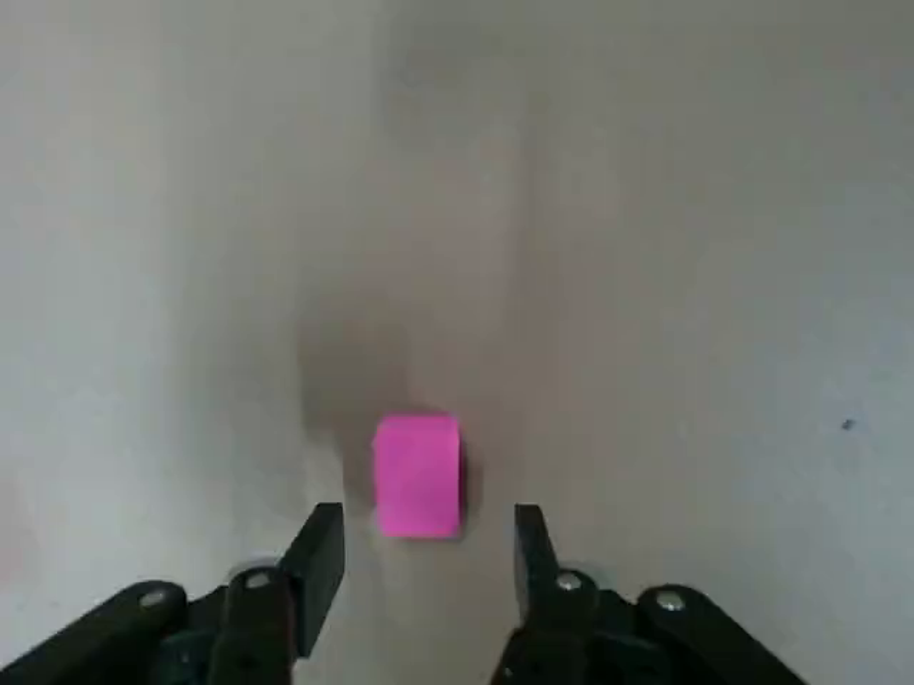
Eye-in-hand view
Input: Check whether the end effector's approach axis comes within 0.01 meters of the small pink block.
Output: No
